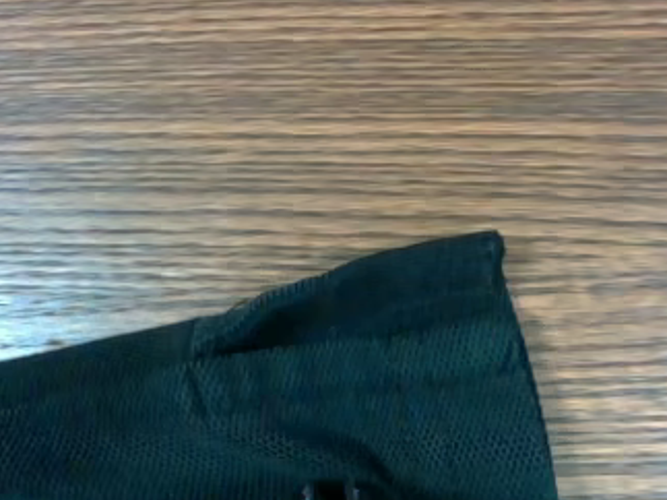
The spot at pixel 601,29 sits 111 millimeters from the camera.
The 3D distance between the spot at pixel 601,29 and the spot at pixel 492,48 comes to 18 millimeters.
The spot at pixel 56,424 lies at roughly 107 millimeters from the camera.
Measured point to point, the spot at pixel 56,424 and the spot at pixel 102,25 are 69 millimeters apart.
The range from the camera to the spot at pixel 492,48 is 112 millimeters.
